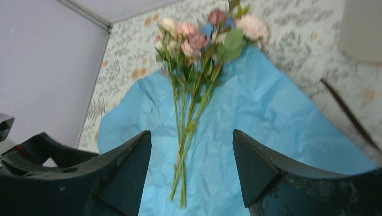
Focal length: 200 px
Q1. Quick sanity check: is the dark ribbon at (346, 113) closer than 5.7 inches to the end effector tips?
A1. no

